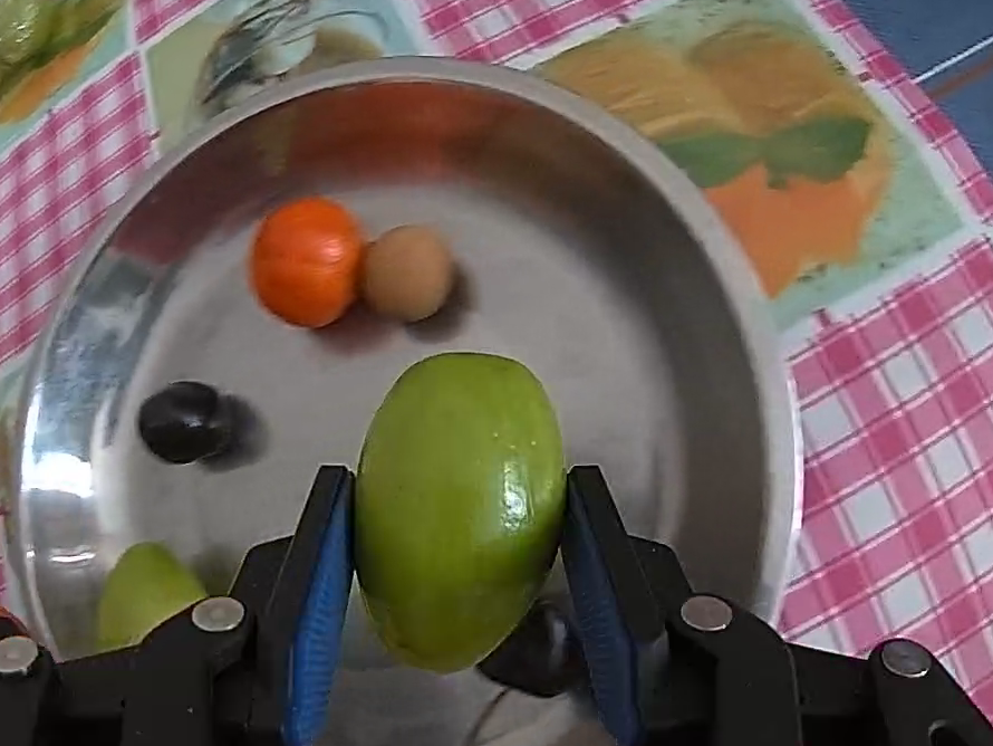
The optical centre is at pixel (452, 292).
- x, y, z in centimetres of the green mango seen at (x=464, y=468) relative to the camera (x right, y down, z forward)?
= 0.2, 2.4, 10.2
